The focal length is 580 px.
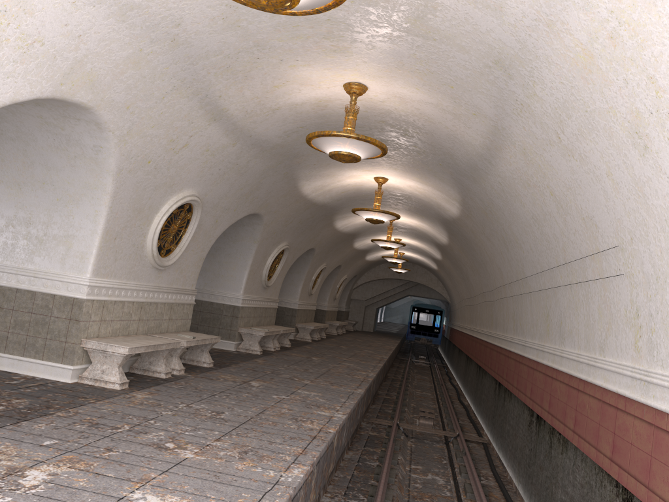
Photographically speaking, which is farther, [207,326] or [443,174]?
[207,326]

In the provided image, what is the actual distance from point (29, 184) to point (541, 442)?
23.8ft

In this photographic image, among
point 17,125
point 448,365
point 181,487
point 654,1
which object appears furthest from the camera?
point 448,365

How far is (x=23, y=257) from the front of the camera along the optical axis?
22.8ft

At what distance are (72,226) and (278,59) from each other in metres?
3.13

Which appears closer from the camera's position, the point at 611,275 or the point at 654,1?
the point at 654,1

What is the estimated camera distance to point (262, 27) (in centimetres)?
562

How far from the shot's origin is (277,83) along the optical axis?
693 centimetres

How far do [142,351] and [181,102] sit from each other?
9.85 feet

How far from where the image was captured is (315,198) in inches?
504

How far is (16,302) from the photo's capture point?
690 cm

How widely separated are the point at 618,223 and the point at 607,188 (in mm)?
302

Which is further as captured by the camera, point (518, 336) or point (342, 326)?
point (342, 326)

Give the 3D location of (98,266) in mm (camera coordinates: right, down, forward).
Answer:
(-2832, 184, 6947)

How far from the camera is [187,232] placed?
8923mm

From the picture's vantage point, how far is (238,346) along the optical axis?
42.3 feet

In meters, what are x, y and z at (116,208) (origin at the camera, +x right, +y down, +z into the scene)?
(-2.60, -0.51, 6.92)

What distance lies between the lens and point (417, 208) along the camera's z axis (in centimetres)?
1412

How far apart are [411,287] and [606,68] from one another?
97.0ft

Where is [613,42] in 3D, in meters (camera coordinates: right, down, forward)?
(1.69, -1.26, 3.51)

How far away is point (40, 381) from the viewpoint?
21.4 ft

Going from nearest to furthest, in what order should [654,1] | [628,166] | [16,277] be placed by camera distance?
1. [654,1]
2. [628,166]
3. [16,277]

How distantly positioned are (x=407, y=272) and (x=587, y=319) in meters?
24.8
